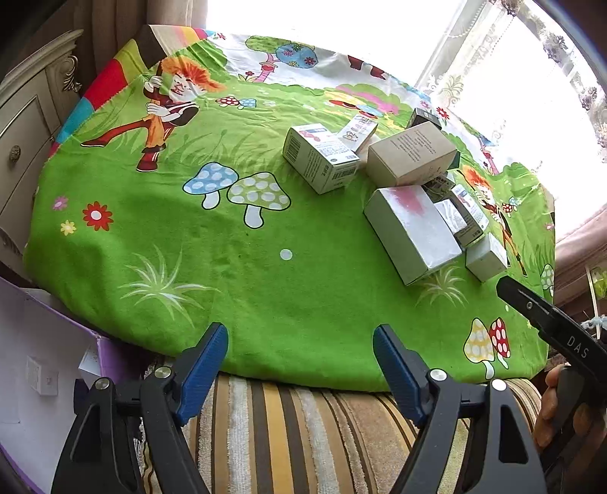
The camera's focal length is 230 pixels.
what depth is the spot at pixel (233, 74) at
Tell me briefly. The depth of the spot at pixel (233, 74) is 328 mm.
Where along the depth axis is the spot at pixel (252, 344), counting from the camera? Answer in a sentence. The camera sees the spot at pixel (252, 344) at a depth of 145 mm.
What's the distance from my viewpoint to the spot at pixel (279, 309)? Answer in a sentence. The camera's distance to the spot at pixel (279, 309) comes out to 166 mm.
From the camera, how far is the spot at pixel (335, 317)? Answer in a sentence. The distance from the camera to the spot at pixel (335, 317) is 173 mm.
What is the distance between the camera and the spot at pixel (198, 154)? Answer in a sentence. The spot at pixel (198, 154) appears at a camera distance of 217 mm.
Guess how far the spot at pixel (405, 94) is from the lens. Answer in a sentence. The spot at pixel (405, 94) is at a depth of 421 mm.
